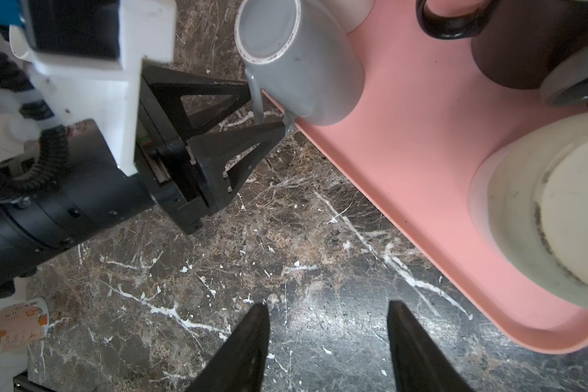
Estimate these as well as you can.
Sliding the handle located at 447,28 straight sideways out of the frame, which way is the shorter trip, right or left?
right
If you widened the canvas to add room next to the handle located at 447,28 on the side away from the black mug located at 544,12, which edge would you extend, right or left?
left
Is the black mug located at 544,12 closer to the left or right edge of the photo?
right
